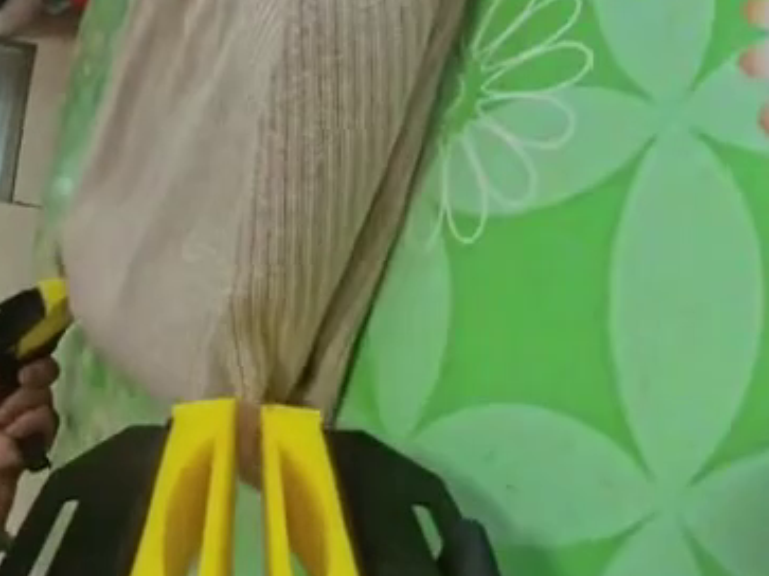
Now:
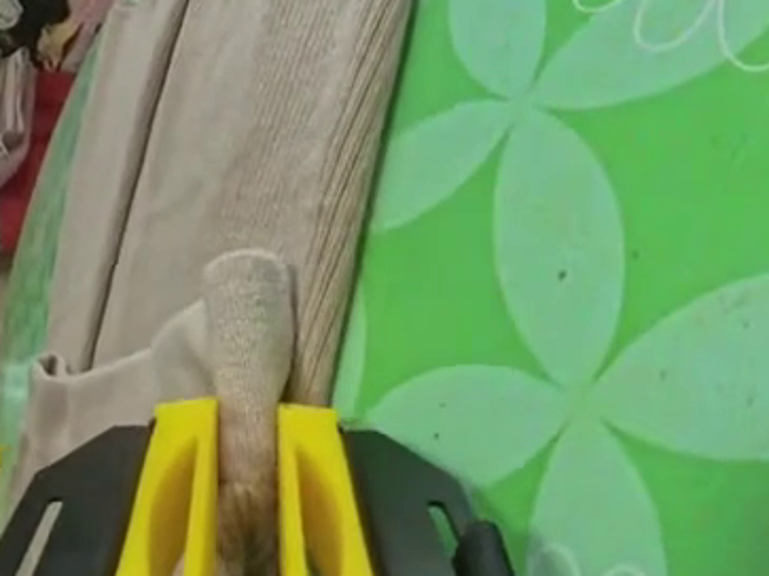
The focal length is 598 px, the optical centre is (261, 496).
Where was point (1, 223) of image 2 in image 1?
out of view
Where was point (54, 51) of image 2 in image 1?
out of view
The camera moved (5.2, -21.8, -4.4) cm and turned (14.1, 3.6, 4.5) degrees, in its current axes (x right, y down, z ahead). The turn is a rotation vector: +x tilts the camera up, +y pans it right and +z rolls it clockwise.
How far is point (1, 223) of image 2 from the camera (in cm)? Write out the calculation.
Same point in image 1: out of view, so can't triangulate
Depth ≈ 132.4 cm
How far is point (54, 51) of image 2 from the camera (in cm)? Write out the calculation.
Same point in image 1: out of view, so can't triangulate
Depth ≈ 145.2 cm
